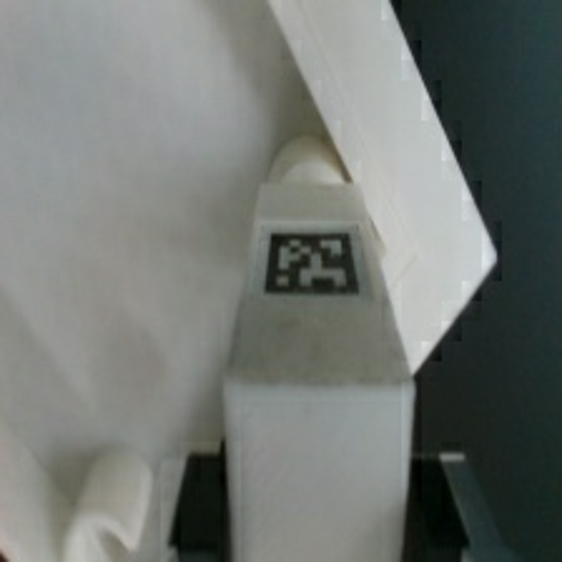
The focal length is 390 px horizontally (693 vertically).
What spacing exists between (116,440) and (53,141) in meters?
0.076

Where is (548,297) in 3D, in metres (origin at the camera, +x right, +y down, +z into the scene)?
(0.111, 0.005, 0.168)

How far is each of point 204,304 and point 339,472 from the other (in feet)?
0.357

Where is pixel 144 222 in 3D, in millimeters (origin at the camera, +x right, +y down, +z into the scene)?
(-56, -12, 158)

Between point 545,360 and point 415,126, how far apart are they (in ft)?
0.327

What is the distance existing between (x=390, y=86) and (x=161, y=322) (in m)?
0.105

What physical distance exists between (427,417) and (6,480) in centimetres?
18.5

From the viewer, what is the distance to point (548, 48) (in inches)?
5.86

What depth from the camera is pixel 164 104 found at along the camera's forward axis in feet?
0.489

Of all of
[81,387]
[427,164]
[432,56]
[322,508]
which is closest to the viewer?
[322,508]

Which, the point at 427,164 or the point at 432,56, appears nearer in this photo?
the point at 427,164

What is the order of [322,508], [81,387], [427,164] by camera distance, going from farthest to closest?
[81,387]
[427,164]
[322,508]

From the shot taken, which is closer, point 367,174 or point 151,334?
point 367,174

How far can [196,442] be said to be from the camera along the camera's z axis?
0.586 feet

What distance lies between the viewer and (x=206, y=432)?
178 mm

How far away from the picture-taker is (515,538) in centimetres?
19.3

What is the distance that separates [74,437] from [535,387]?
0.207 m

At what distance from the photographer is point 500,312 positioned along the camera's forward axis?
6.67 inches

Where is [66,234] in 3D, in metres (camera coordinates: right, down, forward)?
(-0.088, -0.009, 0.160)

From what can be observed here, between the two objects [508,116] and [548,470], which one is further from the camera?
[548,470]

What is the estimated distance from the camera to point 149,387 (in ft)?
0.569

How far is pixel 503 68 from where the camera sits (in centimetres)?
15.0

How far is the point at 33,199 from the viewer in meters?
0.157
